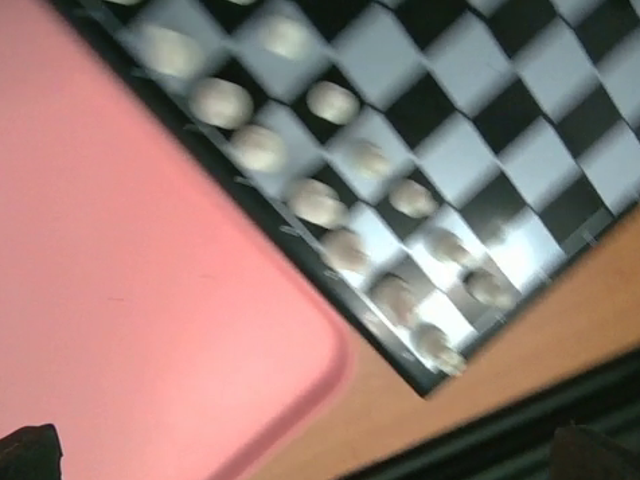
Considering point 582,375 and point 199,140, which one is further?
point 582,375

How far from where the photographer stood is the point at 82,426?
270 mm

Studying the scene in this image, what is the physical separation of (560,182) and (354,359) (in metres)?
0.144

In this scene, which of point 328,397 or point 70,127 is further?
point 328,397

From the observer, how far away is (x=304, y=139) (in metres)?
0.248

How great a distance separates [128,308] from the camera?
0.262 m

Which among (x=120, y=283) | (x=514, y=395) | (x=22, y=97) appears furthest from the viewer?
(x=514, y=395)

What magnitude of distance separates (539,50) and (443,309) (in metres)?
0.136

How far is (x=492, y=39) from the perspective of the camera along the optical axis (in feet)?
0.834

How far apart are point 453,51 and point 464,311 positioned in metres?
0.130

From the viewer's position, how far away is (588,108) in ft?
0.889

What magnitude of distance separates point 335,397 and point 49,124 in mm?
203

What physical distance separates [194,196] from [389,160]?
0.096 meters

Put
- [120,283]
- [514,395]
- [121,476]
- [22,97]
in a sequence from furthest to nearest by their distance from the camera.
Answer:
1. [514,395]
2. [121,476]
3. [120,283]
4. [22,97]

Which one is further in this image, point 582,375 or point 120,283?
point 582,375

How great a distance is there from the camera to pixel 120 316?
262 mm

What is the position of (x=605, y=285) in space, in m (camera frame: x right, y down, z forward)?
(0.169, 0.027, 0.315)

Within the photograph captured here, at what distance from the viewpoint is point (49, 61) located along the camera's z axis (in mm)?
233

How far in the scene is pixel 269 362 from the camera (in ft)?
0.925

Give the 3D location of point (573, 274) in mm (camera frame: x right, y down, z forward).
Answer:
(147, 21, 309)

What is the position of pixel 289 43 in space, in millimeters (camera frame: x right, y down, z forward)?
(-14, -87, 238)

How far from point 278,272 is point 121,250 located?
0.079m

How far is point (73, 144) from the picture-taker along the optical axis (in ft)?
0.793
